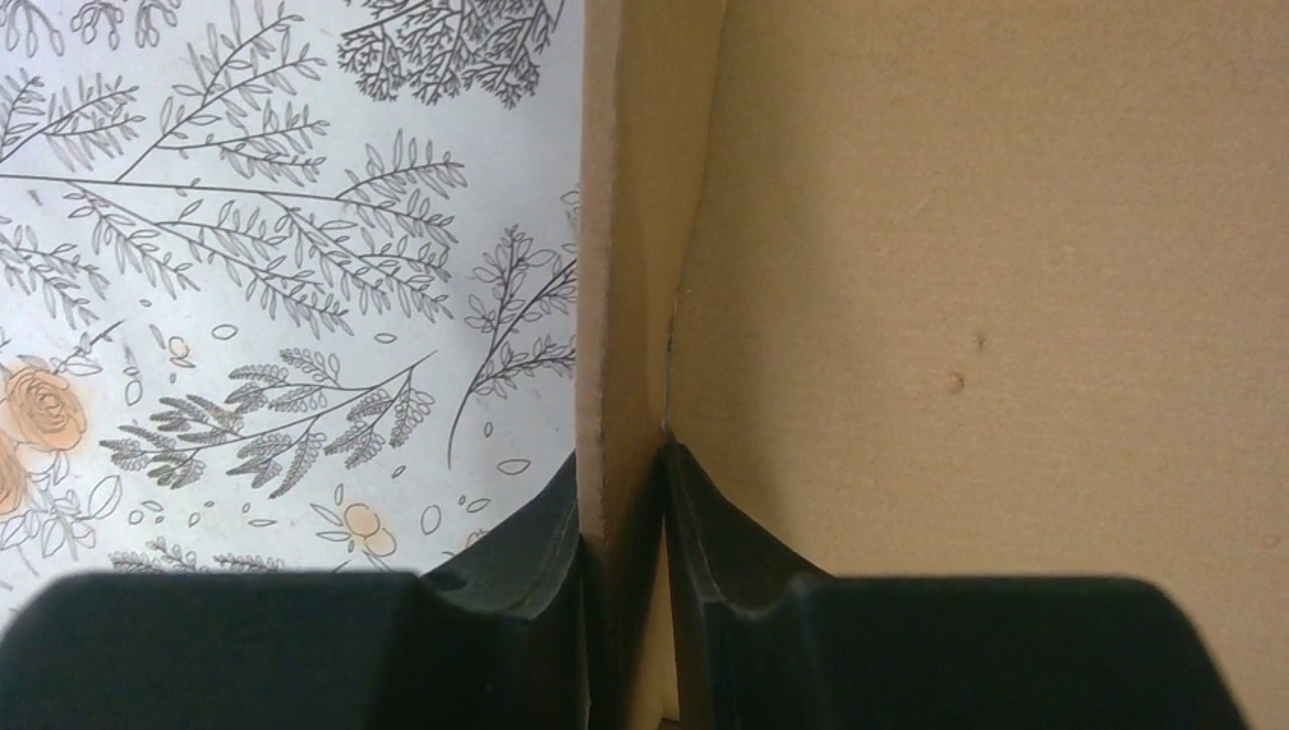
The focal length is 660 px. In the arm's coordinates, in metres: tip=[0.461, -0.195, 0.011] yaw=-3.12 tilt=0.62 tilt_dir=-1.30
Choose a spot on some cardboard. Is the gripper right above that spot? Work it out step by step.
Cardboard: at (978, 396)
Spot straight below the gripper: (641, 447)
Error right in the picture ≈ 0.070 m
Error up in the picture ≈ 0.017 m
Picture right, in the arm's axes = (cos(yaw), sin(yaw)) = (cos(-3.12), sin(-3.12)) = (-1.000, -0.022)
Picture up, in the arm's axes = (-sin(yaw), cos(yaw)) = (0.022, -1.000)
Move = error right × picture right + error up × picture up = 0.070 × (-1.000, -0.022) + 0.017 × (0.022, -1.000) = (-0.070, -0.019) m
Goal = tip + move = (0.461, -0.195) + (-0.070, -0.019) = (0.391, -0.214) m
Length of the move = √((-0.070)² + (-0.019)²) = 0.073 m
Lined up (within 0.02 m)? 0.073 ≥ 0.02, so no
